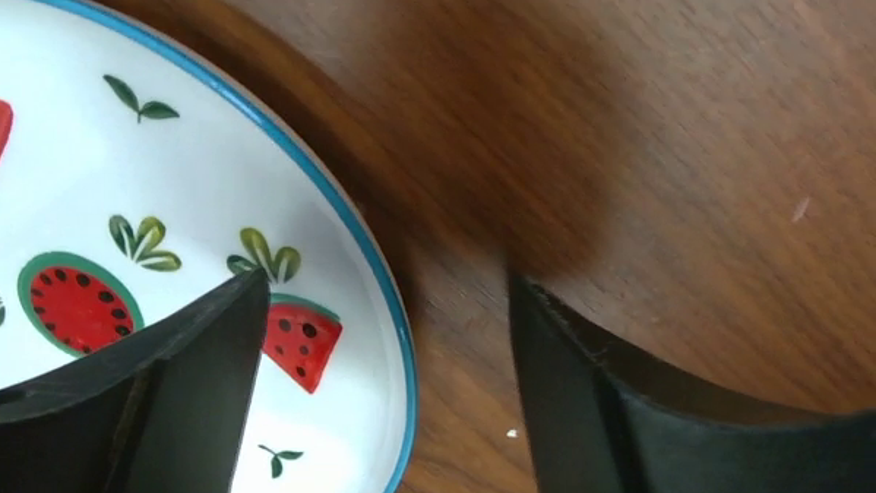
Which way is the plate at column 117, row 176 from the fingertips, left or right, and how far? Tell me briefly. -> 0.070m left.
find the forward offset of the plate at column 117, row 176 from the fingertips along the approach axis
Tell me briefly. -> I'd say 0.022m.
